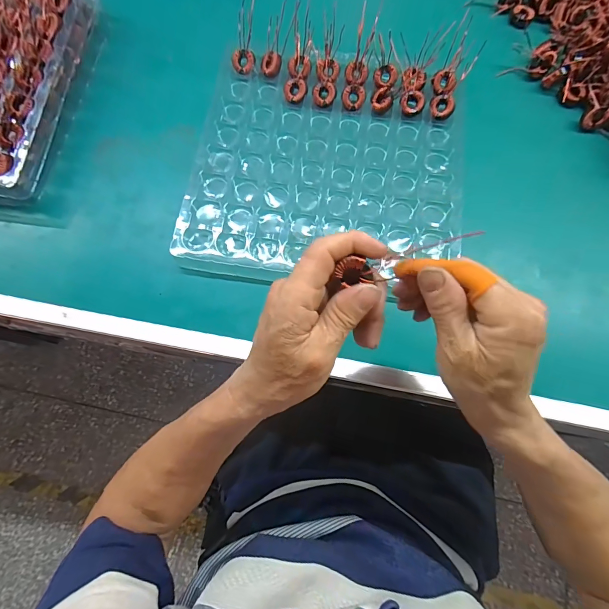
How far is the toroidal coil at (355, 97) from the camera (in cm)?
40.4
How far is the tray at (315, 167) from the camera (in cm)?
38.6
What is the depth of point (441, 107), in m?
0.395
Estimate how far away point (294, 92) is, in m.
0.405
